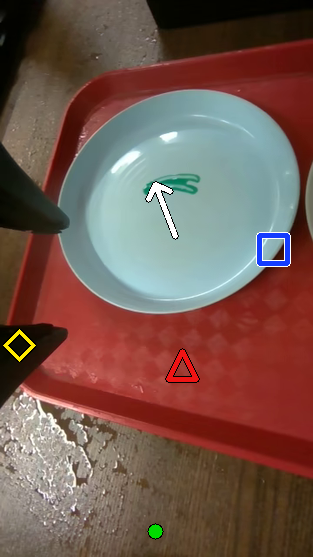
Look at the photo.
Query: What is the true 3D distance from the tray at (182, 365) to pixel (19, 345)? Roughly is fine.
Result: 15cm
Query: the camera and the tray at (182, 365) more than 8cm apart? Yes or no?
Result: Yes
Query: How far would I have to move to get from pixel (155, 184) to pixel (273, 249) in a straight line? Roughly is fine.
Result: 11cm
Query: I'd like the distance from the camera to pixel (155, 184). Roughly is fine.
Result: 24cm
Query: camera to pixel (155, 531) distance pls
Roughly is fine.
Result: 18cm
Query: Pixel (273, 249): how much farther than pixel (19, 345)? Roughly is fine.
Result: 12cm
